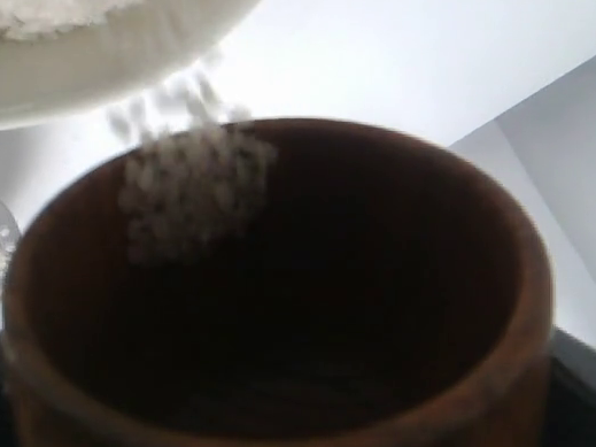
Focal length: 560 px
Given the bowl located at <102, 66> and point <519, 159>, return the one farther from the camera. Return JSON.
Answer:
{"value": "point <519, 159>"}
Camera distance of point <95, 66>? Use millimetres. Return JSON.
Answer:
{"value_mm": 140}
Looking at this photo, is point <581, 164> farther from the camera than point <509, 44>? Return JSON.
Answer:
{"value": true}
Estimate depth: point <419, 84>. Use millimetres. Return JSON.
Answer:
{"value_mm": 364}
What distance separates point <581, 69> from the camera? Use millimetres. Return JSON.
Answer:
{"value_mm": 545}
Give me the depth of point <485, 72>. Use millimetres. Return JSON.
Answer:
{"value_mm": 402}
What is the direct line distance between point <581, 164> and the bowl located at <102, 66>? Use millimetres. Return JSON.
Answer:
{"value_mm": 501}
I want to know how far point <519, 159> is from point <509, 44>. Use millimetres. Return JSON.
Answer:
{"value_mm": 194}
